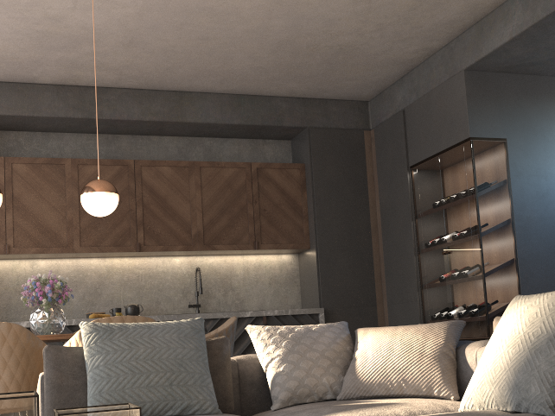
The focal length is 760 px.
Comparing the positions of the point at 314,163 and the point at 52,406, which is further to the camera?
the point at 314,163

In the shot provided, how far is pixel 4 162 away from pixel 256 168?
231 centimetres

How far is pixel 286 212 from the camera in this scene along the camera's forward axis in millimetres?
7534

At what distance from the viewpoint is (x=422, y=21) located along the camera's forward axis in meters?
6.01

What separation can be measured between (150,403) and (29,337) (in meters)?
1.20

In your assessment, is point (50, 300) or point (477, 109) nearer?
point (50, 300)

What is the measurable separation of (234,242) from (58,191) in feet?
5.51

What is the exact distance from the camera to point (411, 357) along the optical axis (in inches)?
125

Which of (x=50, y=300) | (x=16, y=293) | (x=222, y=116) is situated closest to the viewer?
(x=50, y=300)

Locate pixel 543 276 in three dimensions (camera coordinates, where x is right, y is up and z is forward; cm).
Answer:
(216, -56, 615)

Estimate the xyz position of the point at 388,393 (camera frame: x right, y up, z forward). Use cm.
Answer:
(47, -78, 316)

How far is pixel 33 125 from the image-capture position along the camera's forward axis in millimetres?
7053

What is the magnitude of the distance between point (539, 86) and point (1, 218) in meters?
4.73

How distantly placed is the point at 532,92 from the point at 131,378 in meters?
4.72

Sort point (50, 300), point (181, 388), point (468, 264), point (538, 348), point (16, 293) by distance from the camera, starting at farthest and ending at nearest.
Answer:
1. point (16, 293)
2. point (468, 264)
3. point (50, 300)
4. point (181, 388)
5. point (538, 348)

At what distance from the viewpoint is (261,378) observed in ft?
11.2

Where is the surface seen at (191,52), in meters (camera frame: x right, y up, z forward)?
(-0.70, 1.27, 6.36)

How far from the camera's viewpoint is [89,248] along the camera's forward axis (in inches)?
270

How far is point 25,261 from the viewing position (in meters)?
6.99

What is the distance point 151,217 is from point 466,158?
288 centimetres

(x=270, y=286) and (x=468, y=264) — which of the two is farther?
(x=270, y=286)

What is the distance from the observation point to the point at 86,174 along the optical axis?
22.9 feet

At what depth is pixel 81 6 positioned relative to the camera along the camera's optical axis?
17.8 feet
